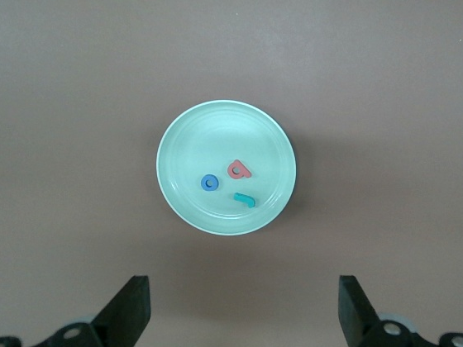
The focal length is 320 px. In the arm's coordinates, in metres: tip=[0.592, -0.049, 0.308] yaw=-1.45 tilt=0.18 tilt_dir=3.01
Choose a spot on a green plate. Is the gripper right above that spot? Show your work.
Green plate: pixel (219, 132)
Spot straight below the gripper: (267, 148)
Offset right in the image ~ -0.070 m
Offset up in the image ~ 0.025 m
Image right, in the arm's axes = (cos(yaw), sin(yaw)) = (cos(-1.45), sin(-1.45)) = (0.121, -0.993)
Image up, in the arm's axes = (-sin(yaw), cos(yaw)) = (0.993, 0.121)
Move = offset right * image right + offset up * image up = -0.070 * (0.121, -0.993) + 0.025 * (0.993, 0.121) = (0.016, 0.073) m
Target = tip + move = (0.592, -0.049) + (0.016, 0.073) = (0.608, 0.024) m
Length of the move = sqrt(0.016**2 + 0.073**2) = 0.075 m
Lined up (within 0.02 m)? 0.075 >= 0.02, so no
